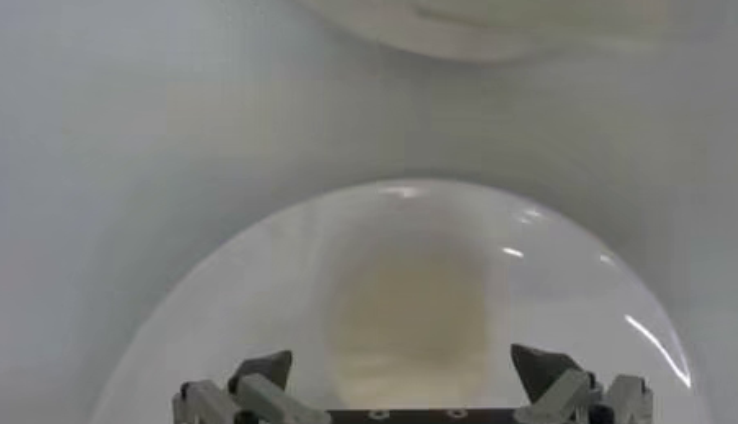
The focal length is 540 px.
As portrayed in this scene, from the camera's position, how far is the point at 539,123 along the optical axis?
0.300 meters

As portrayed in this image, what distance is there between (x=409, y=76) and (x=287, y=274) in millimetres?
123

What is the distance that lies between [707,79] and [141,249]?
1.092ft

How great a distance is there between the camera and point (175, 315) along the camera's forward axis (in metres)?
0.238

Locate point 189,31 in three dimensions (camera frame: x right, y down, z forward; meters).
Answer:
(-0.089, -0.089, 0.272)

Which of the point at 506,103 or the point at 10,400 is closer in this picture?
the point at 10,400

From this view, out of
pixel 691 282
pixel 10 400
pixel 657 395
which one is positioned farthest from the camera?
pixel 691 282

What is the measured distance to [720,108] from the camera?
320 mm

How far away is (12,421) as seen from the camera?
0.244m

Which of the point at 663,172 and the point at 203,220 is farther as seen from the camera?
the point at 663,172

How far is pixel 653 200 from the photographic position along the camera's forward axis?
0.309 meters

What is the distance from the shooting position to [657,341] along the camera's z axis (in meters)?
0.271

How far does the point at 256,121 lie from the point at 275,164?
2.3 centimetres

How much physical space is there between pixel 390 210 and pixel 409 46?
9.2cm

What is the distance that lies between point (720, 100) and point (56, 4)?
368 millimetres

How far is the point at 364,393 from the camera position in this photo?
10.31 inches

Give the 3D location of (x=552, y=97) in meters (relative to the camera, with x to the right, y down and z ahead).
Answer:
(0.103, -0.064, 0.303)

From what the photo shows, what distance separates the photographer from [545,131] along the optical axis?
0.301 meters

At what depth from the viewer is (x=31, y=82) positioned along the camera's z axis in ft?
0.850

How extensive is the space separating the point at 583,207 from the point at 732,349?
0.128 m

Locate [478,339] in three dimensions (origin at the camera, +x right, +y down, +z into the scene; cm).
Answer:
(5.7, 6.6, 27.5)

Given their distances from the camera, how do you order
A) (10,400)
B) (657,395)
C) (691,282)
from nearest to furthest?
(10,400), (657,395), (691,282)
